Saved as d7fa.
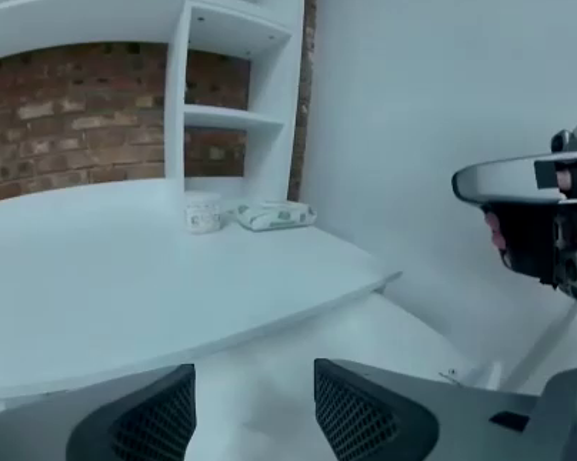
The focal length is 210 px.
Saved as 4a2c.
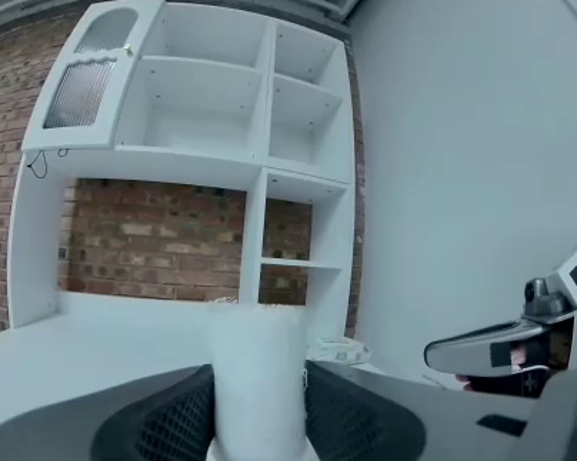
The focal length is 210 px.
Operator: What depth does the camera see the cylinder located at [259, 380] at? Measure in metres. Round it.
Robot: 0.07
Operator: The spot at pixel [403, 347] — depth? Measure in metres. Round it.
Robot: 0.74
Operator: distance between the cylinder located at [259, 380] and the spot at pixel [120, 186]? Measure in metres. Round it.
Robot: 0.89
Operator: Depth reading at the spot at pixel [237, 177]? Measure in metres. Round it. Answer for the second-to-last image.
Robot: 0.74
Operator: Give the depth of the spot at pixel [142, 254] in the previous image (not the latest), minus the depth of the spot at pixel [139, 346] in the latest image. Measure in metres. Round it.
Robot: -0.12
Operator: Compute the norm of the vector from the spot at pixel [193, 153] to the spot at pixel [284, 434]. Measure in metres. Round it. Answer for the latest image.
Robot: 0.57
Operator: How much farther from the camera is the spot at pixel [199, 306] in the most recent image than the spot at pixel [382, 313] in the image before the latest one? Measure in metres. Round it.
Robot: 0.29
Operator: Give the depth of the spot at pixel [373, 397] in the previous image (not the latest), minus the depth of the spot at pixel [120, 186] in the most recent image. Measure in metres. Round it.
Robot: -0.61
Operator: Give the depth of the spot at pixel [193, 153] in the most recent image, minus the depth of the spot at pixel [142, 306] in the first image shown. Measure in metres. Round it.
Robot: 0.32
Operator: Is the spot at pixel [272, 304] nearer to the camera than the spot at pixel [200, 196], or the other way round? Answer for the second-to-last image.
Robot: spot at pixel [272, 304]
